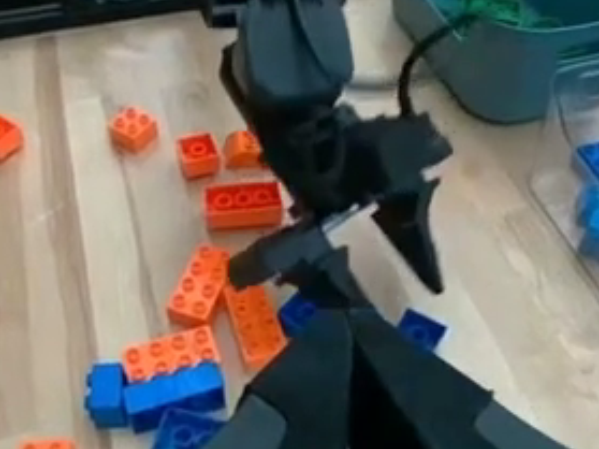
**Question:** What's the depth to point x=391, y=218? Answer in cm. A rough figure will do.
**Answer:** Estimated at 50cm.

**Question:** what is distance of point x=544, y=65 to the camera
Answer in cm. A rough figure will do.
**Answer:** The camera is 61cm from point x=544, y=65.

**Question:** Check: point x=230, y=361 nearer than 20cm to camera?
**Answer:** No.

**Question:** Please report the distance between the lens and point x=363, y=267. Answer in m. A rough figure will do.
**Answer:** Maybe 0.56m.

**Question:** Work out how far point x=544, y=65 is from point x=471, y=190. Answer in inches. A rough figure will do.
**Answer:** 5in

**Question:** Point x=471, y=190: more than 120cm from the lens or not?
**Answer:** No.

